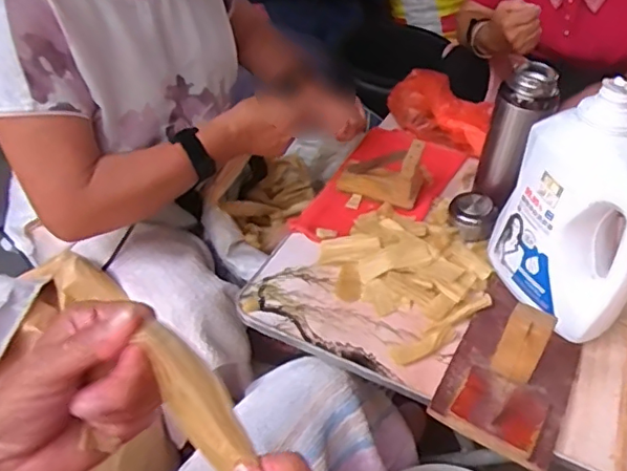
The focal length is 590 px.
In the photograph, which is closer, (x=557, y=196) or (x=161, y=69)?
(x=557, y=196)

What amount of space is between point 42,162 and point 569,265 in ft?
1.93

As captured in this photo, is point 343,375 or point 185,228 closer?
point 343,375

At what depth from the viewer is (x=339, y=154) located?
1012 mm

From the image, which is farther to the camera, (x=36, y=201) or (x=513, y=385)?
(x=36, y=201)

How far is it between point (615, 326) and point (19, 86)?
71.3 centimetres

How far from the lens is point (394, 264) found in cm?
71.3

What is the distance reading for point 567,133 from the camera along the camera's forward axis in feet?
1.81

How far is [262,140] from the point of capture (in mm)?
768

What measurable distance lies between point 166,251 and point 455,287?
390mm

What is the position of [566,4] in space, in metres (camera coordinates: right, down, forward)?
(0.529, -0.482, 1.169)

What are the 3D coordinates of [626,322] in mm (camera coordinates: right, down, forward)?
(366, 101, 676)

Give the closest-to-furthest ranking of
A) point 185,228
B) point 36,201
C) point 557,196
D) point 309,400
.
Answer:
1. point 557,196
2. point 309,400
3. point 36,201
4. point 185,228

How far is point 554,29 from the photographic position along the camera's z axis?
3.947 ft

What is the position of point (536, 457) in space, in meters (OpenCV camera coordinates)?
(0.204, 0.203, 0.542)

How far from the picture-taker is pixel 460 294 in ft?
2.23

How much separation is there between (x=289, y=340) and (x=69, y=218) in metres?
0.30

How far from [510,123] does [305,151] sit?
39.5 cm

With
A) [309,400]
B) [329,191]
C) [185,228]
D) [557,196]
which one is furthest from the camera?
[185,228]

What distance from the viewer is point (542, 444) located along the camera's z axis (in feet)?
1.82

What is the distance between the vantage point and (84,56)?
0.69 meters

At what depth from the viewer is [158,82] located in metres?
0.77

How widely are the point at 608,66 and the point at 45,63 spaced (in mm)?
1101
